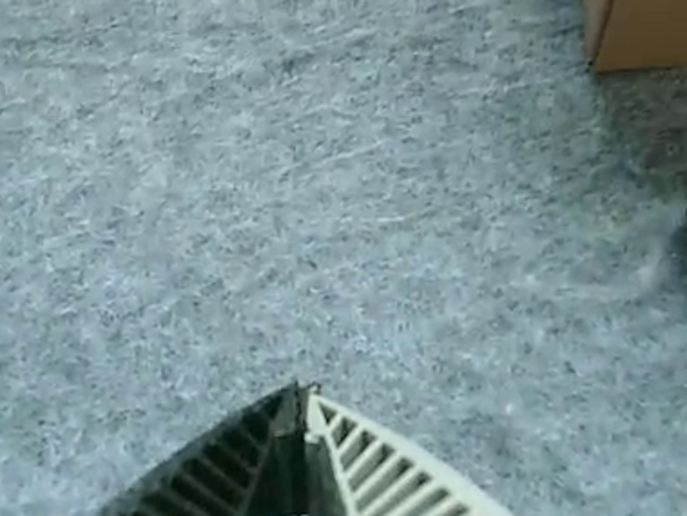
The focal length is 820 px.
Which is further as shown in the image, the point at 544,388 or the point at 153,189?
the point at 153,189

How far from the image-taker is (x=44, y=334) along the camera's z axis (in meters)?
0.18

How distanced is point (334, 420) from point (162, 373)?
71 millimetres

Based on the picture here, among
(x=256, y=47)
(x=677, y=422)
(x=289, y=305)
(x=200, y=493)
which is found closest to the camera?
(x=200, y=493)

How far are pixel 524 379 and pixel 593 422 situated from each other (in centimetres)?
1.5

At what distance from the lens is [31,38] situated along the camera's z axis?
0.693 ft

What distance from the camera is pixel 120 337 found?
7.14 inches

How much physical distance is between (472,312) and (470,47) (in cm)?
6.2

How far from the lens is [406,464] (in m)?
0.11

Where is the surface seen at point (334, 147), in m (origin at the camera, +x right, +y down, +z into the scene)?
(-0.002, -0.025, 0.186)

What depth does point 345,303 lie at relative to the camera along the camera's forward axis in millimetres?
174

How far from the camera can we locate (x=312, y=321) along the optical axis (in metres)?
0.17

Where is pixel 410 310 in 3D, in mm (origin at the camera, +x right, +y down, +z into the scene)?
(14, 11, 171)

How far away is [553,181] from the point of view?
0.569 feet

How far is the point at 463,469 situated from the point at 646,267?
0.180 feet

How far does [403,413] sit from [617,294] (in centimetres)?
4.9

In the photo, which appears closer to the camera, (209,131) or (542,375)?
(542,375)

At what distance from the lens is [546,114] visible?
17.9 cm

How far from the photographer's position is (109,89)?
202 mm

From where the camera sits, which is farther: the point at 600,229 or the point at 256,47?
the point at 256,47

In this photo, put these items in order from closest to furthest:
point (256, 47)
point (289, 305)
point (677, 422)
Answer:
point (677, 422)
point (289, 305)
point (256, 47)

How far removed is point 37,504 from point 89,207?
67 mm

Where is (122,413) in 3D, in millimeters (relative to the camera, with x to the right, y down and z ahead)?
(-47, 33, 176)
